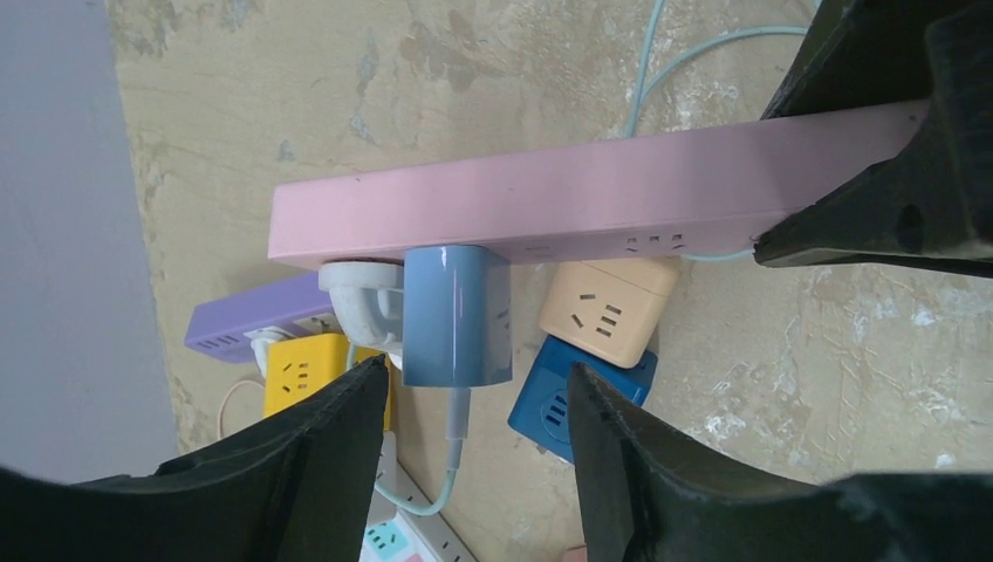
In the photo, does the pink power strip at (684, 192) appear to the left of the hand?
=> No
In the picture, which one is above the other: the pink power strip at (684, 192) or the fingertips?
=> In the picture, the pink power strip at (684, 192) is above the fingertips.
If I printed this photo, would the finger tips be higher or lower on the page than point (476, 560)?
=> In the photo, the finger tips appear higher than point (476, 560).
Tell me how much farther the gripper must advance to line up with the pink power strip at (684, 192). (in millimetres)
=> I'd say 25 mm.
